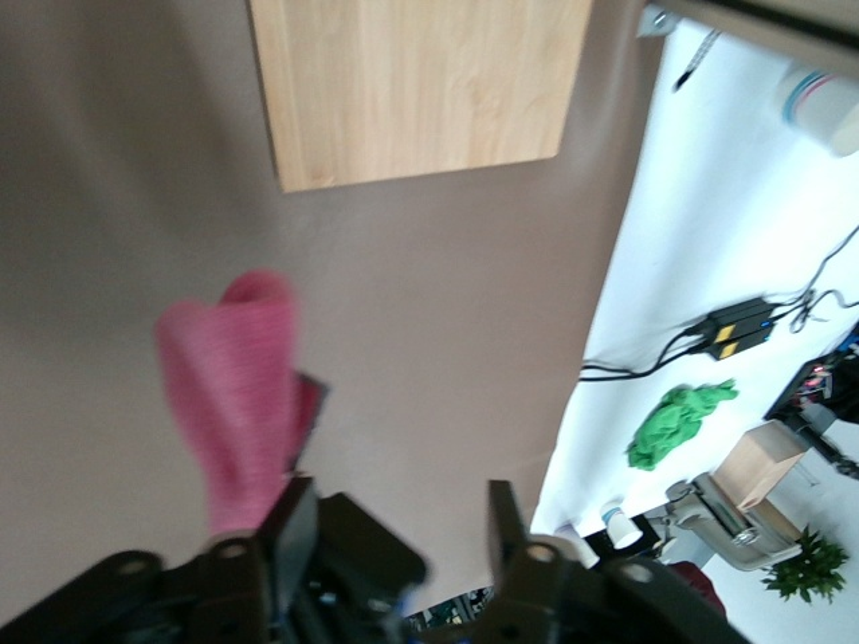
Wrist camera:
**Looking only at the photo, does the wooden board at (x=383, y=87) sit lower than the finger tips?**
No

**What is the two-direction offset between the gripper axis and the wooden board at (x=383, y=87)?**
Left: 0.026 m, up: 0.215 m

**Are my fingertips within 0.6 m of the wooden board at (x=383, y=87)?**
Yes

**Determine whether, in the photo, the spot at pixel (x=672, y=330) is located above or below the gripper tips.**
Above

